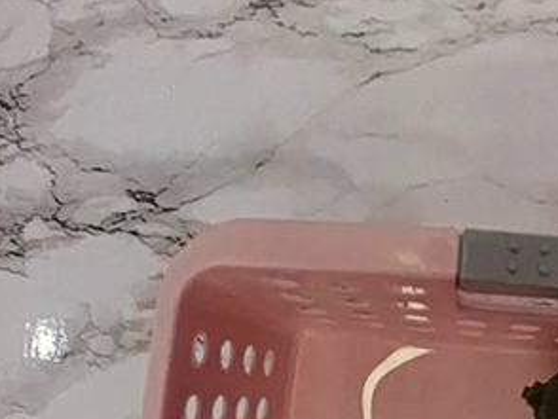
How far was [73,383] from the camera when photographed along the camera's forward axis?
0.784 ft

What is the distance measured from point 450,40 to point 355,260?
0.133m

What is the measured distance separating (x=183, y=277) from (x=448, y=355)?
0.321ft

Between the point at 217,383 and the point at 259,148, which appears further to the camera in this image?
the point at 259,148

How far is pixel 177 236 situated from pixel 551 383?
143 millimetres

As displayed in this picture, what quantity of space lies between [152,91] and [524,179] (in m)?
0.150

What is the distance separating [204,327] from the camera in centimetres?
15.4

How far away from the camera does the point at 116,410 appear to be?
23.1 cm

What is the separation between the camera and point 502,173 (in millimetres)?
215

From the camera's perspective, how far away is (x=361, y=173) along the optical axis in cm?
23.0

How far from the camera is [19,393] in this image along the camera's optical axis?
24.5 centimetres

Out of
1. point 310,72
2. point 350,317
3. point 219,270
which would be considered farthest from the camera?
point 310,72

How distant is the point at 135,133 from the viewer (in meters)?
0.262

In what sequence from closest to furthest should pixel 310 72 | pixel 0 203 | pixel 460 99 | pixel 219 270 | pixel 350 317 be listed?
1. pixel 219 270
2. pixel 350 317
3. pixel 460 99
4. pixel 310 72
5. pixel 0 203

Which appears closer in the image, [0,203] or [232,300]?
[232,300]

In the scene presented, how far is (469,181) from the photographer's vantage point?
218 mm

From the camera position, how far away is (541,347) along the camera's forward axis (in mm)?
184

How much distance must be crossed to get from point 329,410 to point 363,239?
0.301ft

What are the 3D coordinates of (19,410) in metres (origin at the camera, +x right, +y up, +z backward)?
(-0.106, -0.079, -0.243)

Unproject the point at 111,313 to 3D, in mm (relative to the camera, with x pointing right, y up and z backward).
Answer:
(-64, -39, -242)

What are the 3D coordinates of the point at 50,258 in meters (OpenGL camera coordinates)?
(-0.094, -0.019, -0.258)

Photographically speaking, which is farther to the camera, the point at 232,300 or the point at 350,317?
the point at 350,317

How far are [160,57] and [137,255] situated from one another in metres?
0.085
